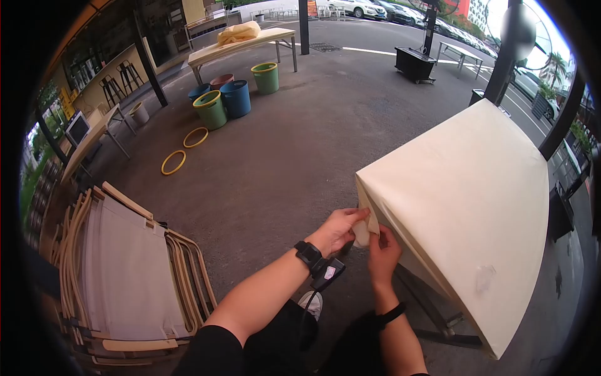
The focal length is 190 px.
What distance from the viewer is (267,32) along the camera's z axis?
1588mm

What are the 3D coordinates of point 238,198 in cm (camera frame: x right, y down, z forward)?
(-42.4, 3.4, 105.0)

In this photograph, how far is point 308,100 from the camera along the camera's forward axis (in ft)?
5.348

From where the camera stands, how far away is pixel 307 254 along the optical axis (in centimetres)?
33.0

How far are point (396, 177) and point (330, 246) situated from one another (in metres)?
0.204

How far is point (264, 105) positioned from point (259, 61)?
1.594 metres

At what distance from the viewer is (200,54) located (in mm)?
1437

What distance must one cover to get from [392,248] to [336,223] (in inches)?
5.19

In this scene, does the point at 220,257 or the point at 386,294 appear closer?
the point at 386,294

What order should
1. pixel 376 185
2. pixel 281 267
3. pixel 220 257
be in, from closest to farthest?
pixel 281 267 < pixel 376 185 < pixel 220 257

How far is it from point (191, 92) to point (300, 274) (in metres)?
1.975

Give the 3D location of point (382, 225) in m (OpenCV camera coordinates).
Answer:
(0.148, 0.069, 0.383)

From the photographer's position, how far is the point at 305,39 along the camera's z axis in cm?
238.2

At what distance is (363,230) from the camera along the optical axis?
0.416 m

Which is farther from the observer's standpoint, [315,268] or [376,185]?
[376,185]

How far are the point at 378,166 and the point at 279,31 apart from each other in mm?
2258

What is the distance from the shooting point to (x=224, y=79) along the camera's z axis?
1.513m

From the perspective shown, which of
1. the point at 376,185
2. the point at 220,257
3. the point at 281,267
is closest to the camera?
the point at 281,267

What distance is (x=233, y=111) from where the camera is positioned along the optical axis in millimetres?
1441

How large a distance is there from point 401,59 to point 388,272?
2666mm

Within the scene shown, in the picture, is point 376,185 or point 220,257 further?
point 220,257

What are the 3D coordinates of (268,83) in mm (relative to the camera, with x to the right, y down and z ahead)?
(-432, -1071, 1644)

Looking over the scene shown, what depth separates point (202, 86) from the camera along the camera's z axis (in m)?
1.483
